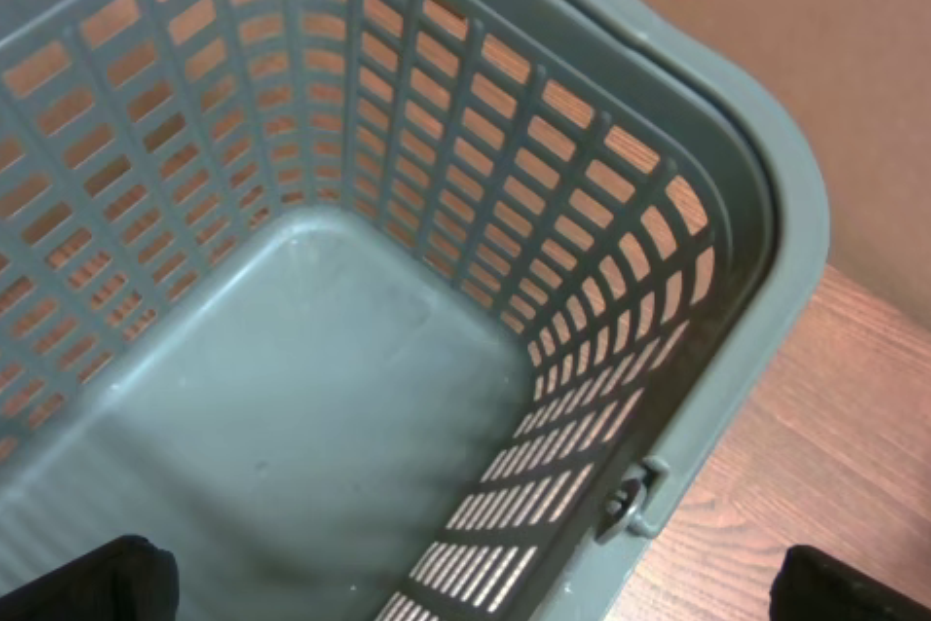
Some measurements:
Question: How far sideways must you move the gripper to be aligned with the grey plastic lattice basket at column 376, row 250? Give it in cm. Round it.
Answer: left: 7cm

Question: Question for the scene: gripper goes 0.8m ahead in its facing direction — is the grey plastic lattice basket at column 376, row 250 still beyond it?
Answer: no

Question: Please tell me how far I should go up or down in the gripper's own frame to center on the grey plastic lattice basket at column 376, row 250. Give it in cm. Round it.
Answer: down: 7cm

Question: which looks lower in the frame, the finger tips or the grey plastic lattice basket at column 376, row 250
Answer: the finger tips

